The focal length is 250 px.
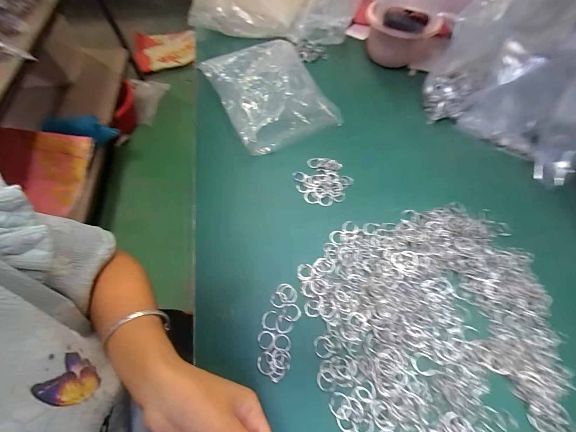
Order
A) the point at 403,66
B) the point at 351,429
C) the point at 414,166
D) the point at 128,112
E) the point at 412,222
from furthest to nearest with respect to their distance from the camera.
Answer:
the point at 128,112
the point at 403,66
the point at 414,166
the point at 412,222
the point at 351,429

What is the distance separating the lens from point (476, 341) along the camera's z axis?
12.17 inches

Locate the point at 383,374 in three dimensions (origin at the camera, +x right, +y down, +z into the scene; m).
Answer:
(0.108, 0.179, 0.286)

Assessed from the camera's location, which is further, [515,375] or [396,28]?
[396,28]

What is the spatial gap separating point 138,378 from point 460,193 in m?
0.49

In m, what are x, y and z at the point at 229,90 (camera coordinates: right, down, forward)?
(-0.106, -0.226, 0.461)

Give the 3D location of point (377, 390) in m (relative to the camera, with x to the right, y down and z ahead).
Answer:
(0.098, 0.191, 0.279)

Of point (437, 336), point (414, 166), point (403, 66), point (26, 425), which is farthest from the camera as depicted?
point (403, 66)

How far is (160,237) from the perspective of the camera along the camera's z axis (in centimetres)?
117.9

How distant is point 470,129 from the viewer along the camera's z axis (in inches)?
18.14

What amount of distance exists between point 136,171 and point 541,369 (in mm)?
1381

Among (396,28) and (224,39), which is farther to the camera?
(224,39)

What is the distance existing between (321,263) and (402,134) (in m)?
0.30

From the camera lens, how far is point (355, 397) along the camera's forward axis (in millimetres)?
277

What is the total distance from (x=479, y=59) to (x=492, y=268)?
1.252ft

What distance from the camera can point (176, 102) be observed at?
1.59 m

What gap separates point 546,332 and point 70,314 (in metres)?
0.54

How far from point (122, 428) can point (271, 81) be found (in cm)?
51.2

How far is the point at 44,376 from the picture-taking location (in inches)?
6.99

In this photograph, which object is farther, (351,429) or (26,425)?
(351,429)

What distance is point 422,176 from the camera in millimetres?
444

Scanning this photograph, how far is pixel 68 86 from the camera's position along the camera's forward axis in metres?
1.25

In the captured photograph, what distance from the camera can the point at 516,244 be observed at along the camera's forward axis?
0.37 metres
